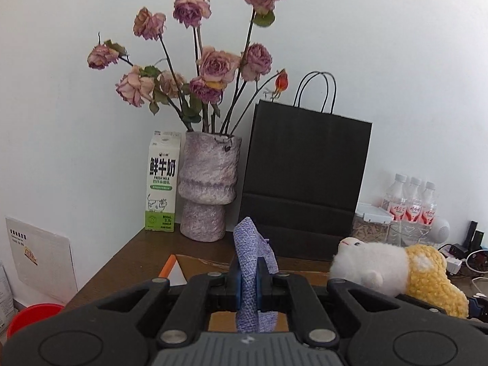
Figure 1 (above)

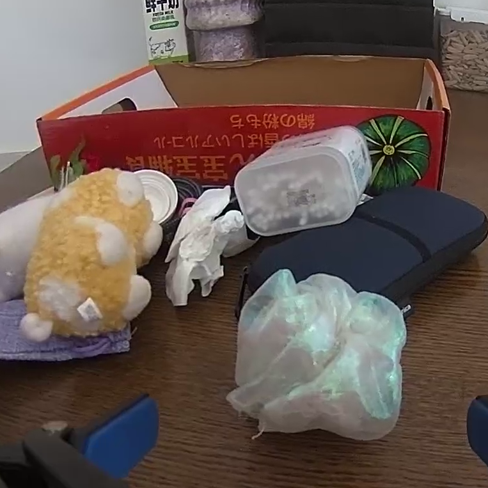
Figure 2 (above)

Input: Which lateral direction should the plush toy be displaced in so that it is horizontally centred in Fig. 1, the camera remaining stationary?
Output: left
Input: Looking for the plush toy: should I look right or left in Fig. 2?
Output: left
